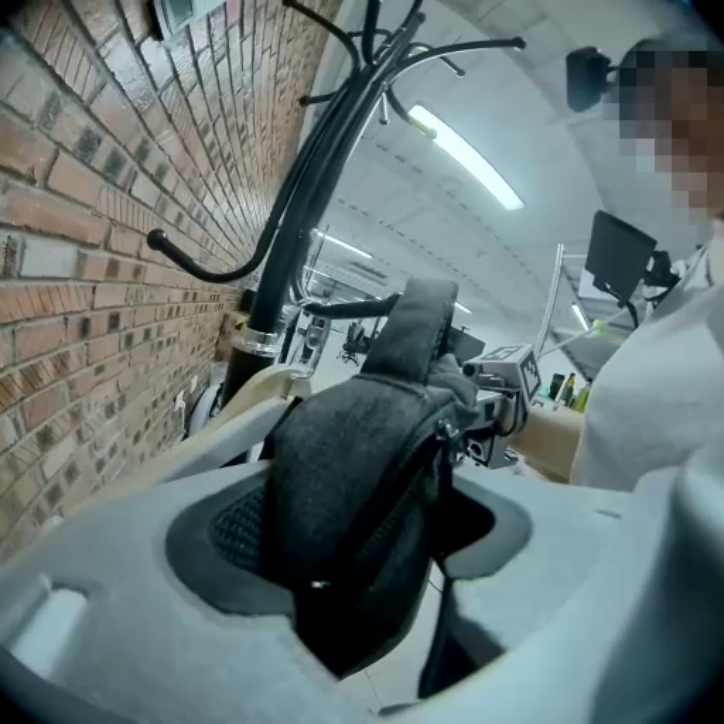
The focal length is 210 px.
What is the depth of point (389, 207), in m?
2.765
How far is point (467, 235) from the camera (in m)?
2.671
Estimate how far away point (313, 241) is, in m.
0.192
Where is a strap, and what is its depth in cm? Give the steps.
Position in the image: (407, 345)
Edges: (388, 317), (441, 344)
Size in pixels = √((441 - 388)² + (344 - 317)²) = 59 px
Real size ≈ 3.1 cm
Distance = focal length · real size / size in pixels = 210 · 3.1 / 59 = 11.0 cm
